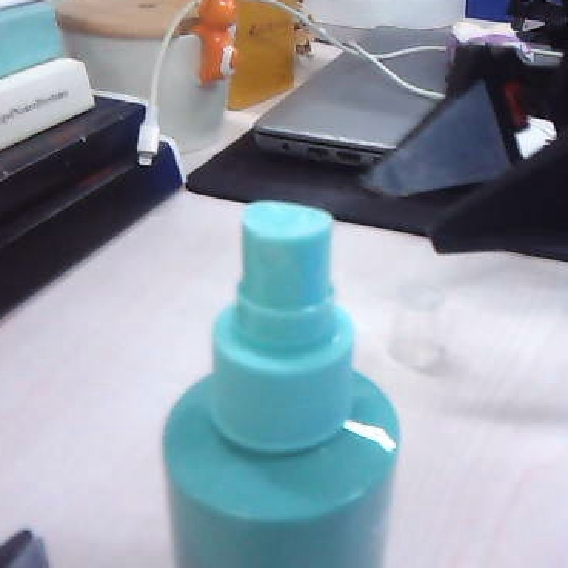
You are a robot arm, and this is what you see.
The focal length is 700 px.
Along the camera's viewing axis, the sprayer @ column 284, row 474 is 5.0 inches out.
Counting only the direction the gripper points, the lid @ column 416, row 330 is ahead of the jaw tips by 6.8 inches.
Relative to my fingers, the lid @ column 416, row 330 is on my right.
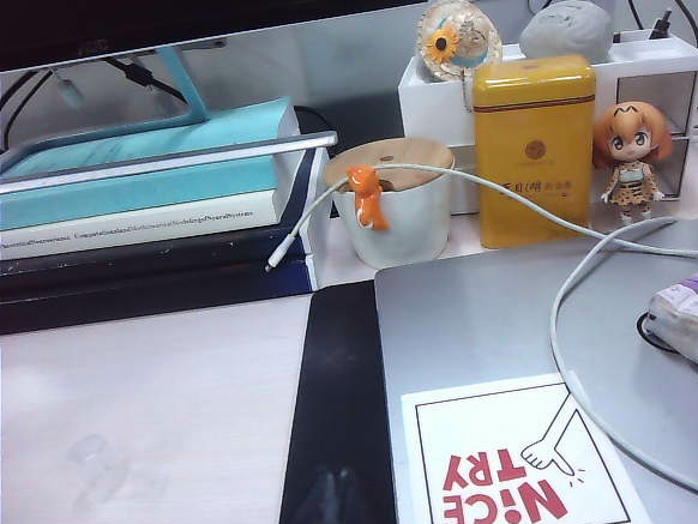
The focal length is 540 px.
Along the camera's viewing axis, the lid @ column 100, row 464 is 12.2 inches out.
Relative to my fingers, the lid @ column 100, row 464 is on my left.
